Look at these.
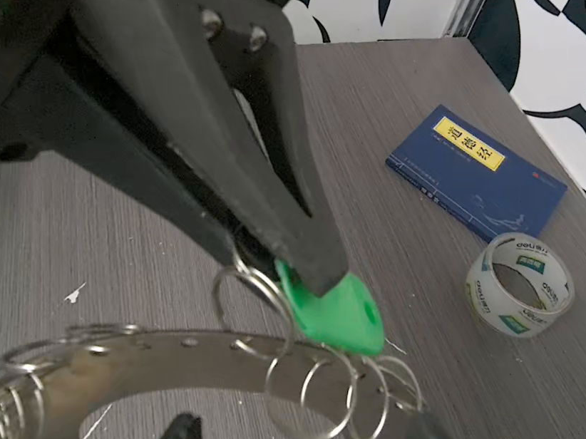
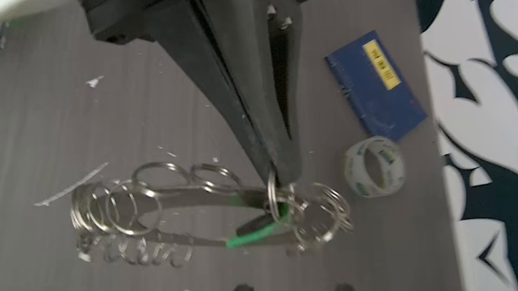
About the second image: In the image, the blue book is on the right.
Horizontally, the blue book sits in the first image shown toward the right.
